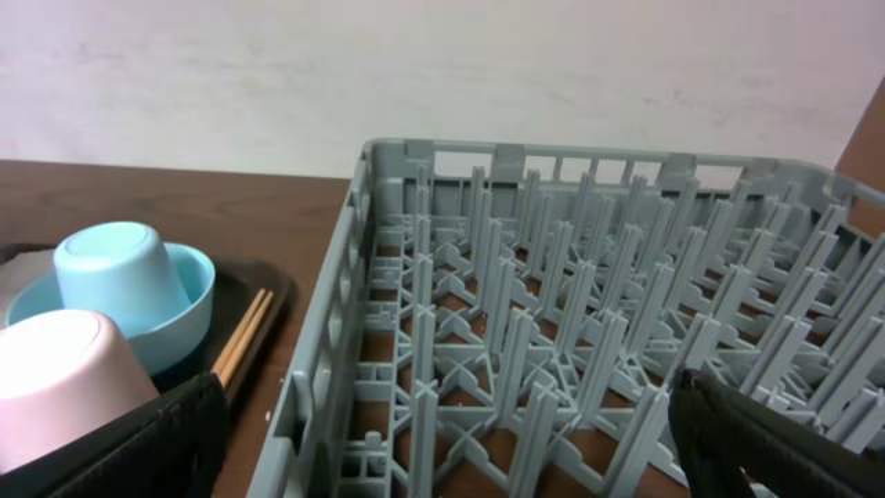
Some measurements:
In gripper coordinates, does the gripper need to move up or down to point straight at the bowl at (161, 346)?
Down.
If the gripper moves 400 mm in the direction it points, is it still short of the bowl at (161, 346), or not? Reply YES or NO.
NO.
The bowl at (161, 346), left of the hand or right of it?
Left.
